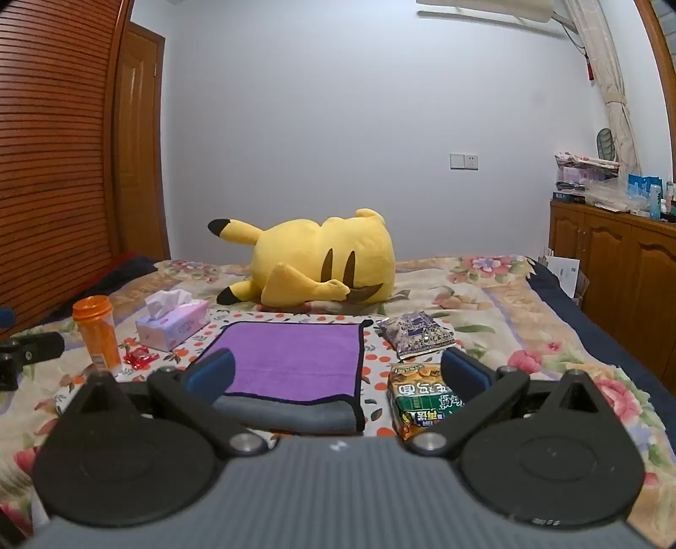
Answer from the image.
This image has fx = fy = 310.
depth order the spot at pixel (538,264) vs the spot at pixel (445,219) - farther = spot at pixel (445,219)
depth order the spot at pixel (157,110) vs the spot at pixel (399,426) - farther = spot at pixel (157,110)
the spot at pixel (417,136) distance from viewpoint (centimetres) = 164
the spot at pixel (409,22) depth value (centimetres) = 141
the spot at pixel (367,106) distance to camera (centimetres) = 163
